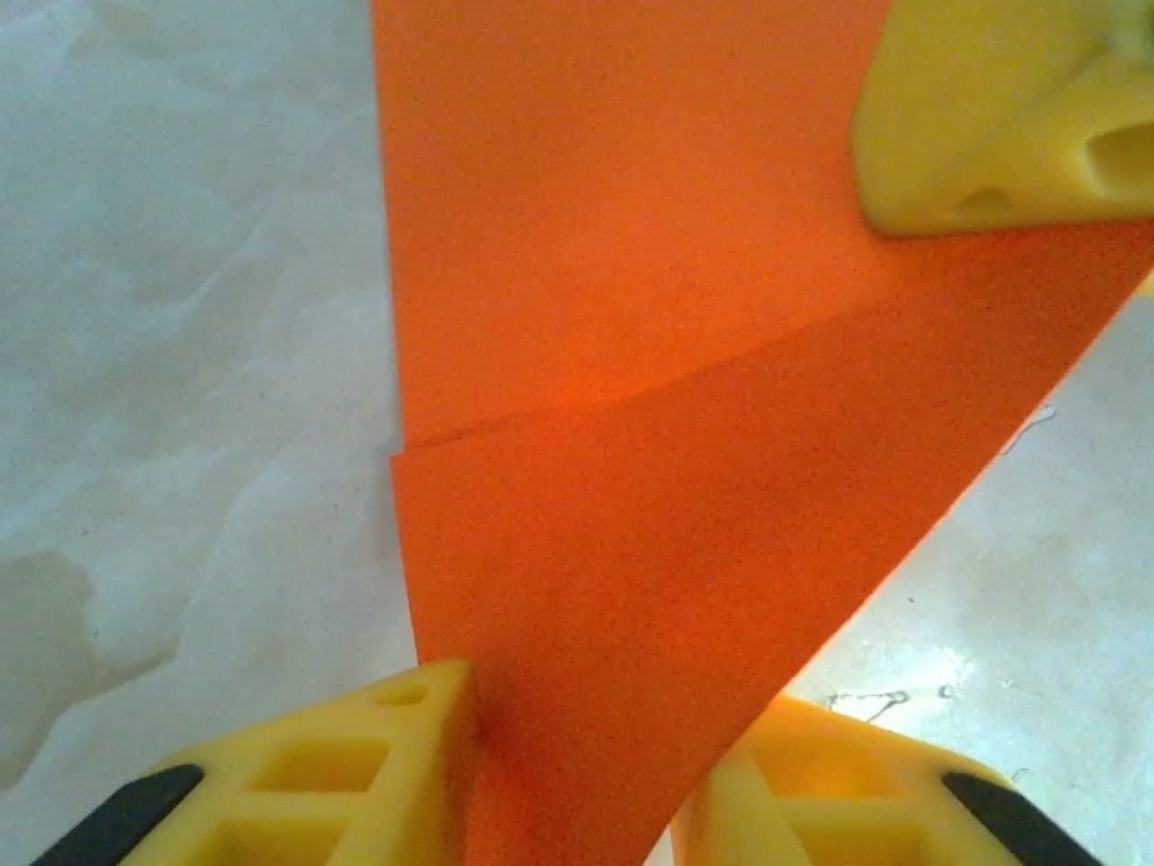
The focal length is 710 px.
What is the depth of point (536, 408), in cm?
10.6
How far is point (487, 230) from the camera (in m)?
0.111
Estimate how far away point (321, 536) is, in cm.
10.7
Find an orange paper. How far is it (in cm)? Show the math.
Location: (698, 401)
Edge pixels: (405, 437), (1030, 409)
Size in pixels = sqrt((1030 - 405)^2 + (437 - 409)^2) = 626 px
Real size ≈ 8.1 cm
Distance = focal length * real size / size in pixels = 710 * 8.1 / 626 = 9.2 cm
